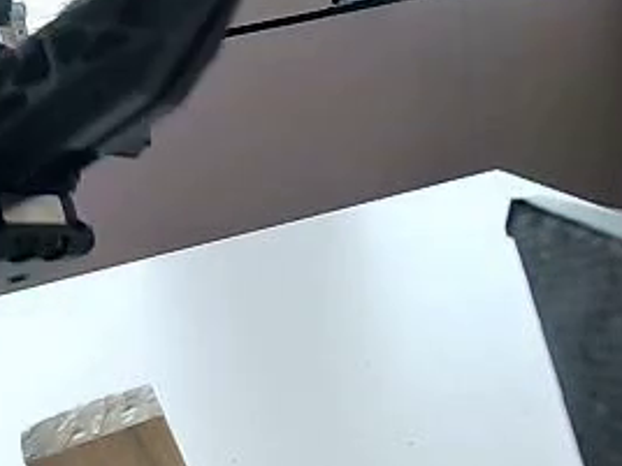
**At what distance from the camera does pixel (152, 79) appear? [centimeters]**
14.9 centimeters.

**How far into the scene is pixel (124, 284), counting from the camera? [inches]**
32.4 inches.

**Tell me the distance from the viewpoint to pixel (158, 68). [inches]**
5.8 inches.

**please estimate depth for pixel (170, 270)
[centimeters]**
84.2 centimeters.

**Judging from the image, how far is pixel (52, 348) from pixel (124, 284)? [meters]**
0.141 meters.

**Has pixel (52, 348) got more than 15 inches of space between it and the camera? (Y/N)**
Y.

